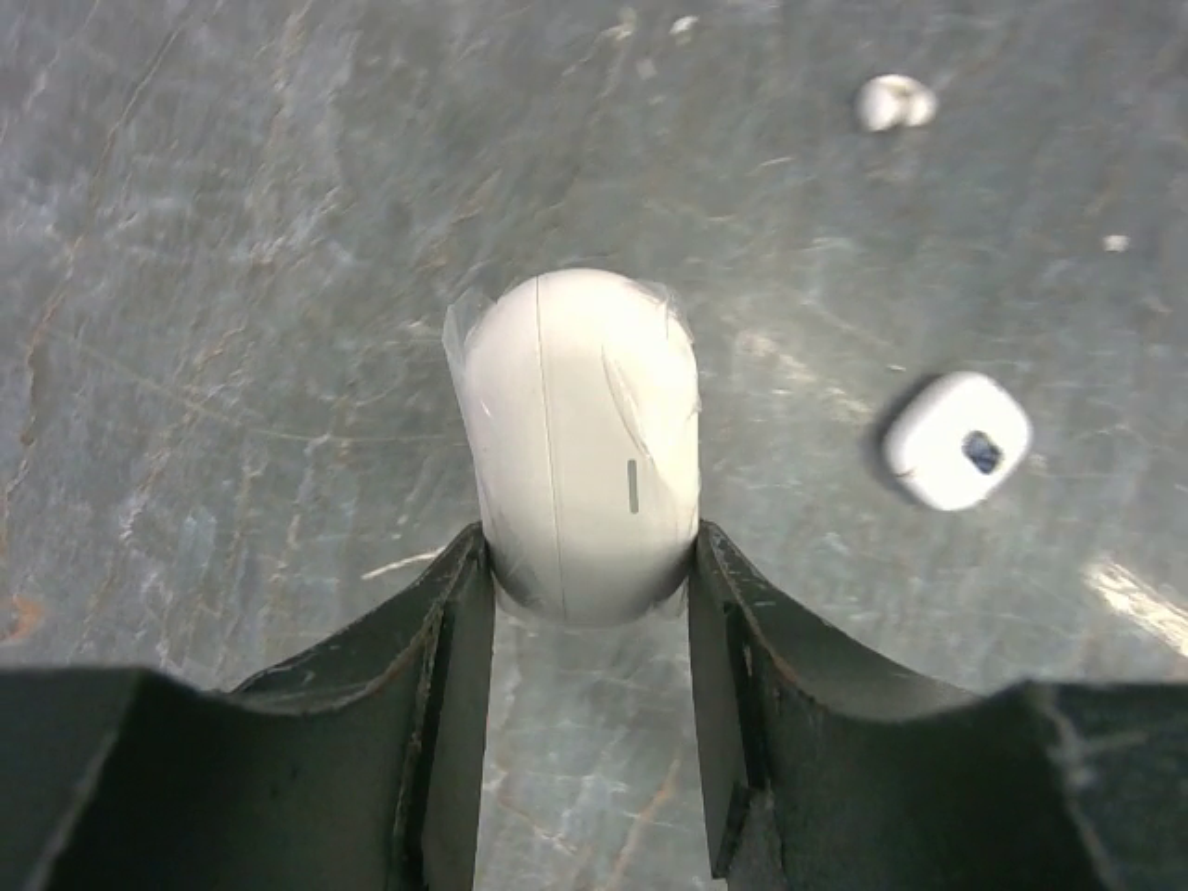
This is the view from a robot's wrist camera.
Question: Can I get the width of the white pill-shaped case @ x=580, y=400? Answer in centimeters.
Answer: 3.9 centimeters

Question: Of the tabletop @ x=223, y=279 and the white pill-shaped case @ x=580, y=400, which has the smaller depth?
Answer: the white pill-shaped case

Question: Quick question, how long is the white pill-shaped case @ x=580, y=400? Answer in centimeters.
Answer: 6.3 centimeters

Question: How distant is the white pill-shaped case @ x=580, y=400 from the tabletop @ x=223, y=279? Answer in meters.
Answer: 0.228 meters

